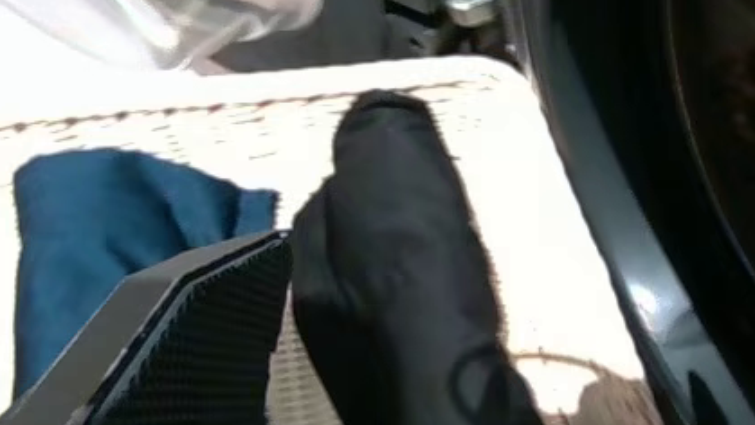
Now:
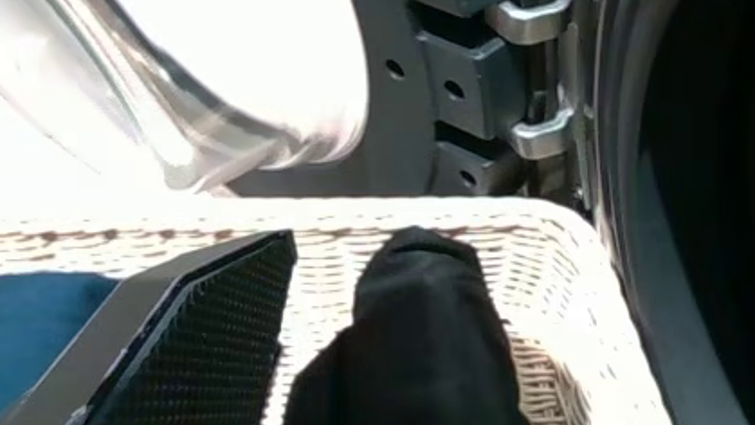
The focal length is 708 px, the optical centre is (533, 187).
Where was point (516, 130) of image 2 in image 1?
[452, 2]
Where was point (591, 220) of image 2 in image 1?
[522, 71]
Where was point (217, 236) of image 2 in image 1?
[209, 111]
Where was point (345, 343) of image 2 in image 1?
[330, 188]
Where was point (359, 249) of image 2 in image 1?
[332, 109]
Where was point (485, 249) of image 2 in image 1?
[435, 101]
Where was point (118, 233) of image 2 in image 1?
[127, 113]
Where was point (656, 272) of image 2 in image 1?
[574, 114]
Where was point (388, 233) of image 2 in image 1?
[354, 95]
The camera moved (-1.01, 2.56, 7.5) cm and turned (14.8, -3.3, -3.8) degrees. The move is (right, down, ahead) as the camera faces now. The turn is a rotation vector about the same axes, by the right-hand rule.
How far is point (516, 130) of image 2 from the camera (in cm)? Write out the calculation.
Match in image 1: (452, 2)
Lens distortion: small
Corrected for the turn = (452, 2) rotated by (-14.8, 3.3, 3.8) degrees = (501, 186)
Disparity in y = 186 - 130 = 56 px
Pixels from centre = 186 - 187 = -1 px
Depth = (focal length * move down - pixels from centre * move ahead) / disparity = (708 * 2.56 - (-1) * 7.5) / 56 = (1812.48 - (-7.5)) / 56 = 1819.98 / 56 = 32.5 cm
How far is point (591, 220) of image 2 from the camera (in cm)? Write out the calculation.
Match in image 1: (522, 71)
Lens distortion: small
Corrected for the turn = (522, 71) rotated by (-14.8, 3.3, 3.8) degrees = (565, 256)
Disparity in y = 256 - 220 = 36 px
Pixels from centre = 256 - 187 = 69 px
Depth = (focal length * move down - pixels from centre * move ahead) / disparity = (708 * 2.56 - 69 * 7.5) / 36 = (1812.48 - 517.5) / 36 = 1294.98 / 36 = 36.0 cm
